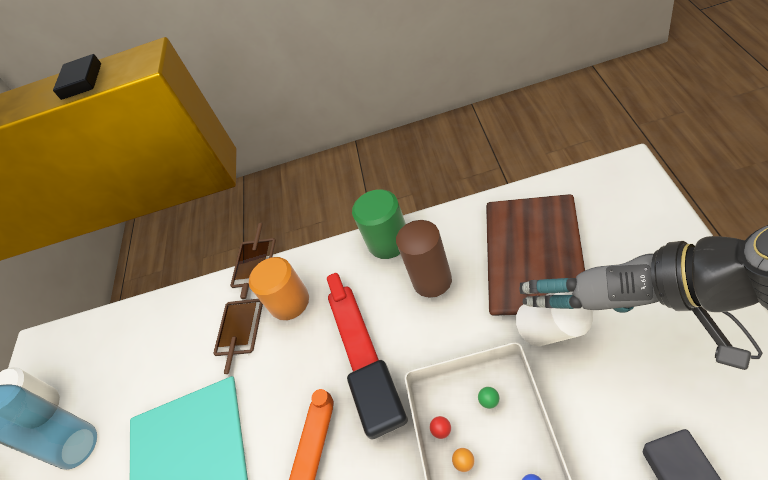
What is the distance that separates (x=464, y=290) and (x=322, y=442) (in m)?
0.279

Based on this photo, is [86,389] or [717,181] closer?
[86,389]

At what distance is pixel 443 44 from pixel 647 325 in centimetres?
149.9

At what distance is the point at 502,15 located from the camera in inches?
74.76

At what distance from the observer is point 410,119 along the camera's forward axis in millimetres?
2169

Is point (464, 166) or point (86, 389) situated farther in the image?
point (464, 166)

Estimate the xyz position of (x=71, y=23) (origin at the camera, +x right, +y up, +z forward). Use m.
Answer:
(-0.957, 0.663, 1.684)

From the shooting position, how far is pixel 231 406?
0.752 m

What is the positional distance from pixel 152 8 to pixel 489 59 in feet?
3.773

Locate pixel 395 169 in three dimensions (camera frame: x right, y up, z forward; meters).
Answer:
(0.043, 0.262, 2.043)

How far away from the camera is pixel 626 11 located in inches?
77.41

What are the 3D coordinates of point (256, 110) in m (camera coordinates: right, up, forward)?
(-0.469, 0.477, 2.023)

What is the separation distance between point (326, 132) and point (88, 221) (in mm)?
1192

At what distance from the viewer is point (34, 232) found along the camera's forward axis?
3.533 feet

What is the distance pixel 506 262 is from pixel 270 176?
5.188 ft

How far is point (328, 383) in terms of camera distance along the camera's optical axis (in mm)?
745

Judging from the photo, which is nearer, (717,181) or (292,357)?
(292,357)

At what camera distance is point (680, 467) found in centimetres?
55.6

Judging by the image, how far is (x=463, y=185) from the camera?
1908 mm

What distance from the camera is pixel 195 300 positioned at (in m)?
0.897

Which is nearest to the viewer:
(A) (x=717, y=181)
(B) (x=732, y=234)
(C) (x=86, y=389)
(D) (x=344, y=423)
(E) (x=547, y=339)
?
(E) (x=547, y=339)

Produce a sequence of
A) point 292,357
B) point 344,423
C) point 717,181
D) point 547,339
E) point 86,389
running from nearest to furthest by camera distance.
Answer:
point 547,339, point 344,423, point 292,357, point 86,389, point 717,181

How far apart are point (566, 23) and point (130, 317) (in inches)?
68.97
